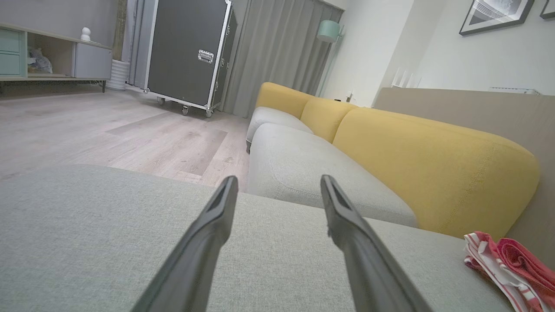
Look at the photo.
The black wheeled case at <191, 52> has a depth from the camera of 7.3 feet.
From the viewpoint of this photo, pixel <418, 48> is 5.6 feet away.
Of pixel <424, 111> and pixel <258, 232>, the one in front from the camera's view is pixel <258, 232>.
